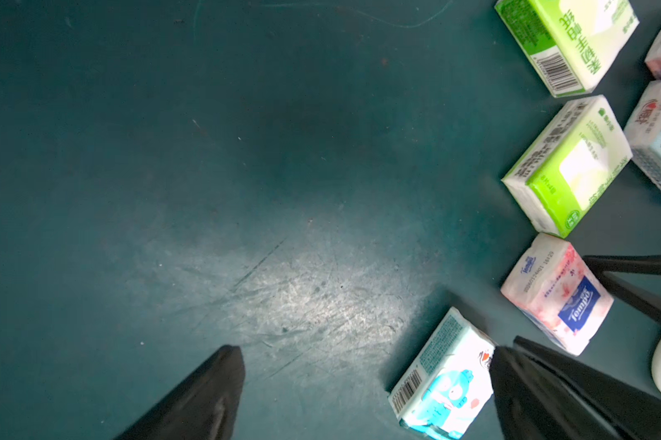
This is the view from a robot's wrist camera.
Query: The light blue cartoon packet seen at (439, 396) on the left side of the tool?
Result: no
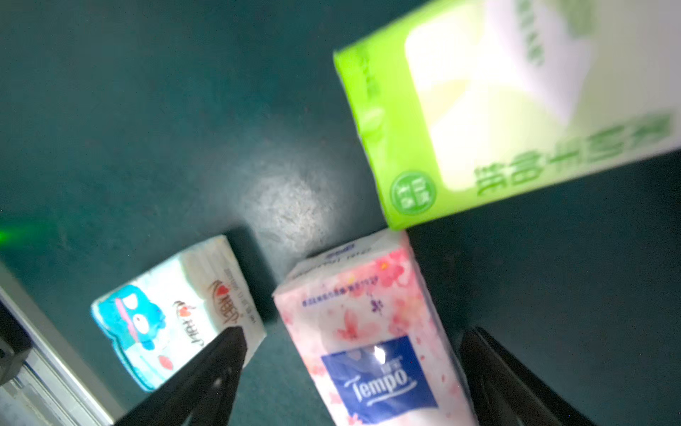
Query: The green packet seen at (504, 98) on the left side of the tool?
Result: no
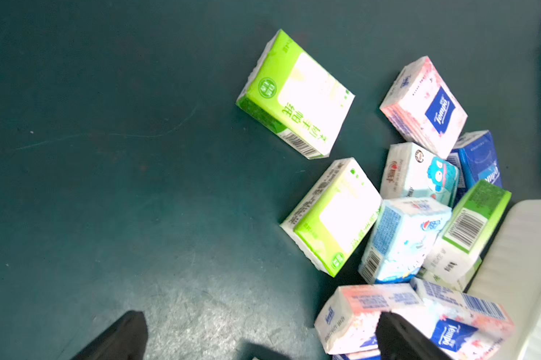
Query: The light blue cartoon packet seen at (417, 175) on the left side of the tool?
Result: no
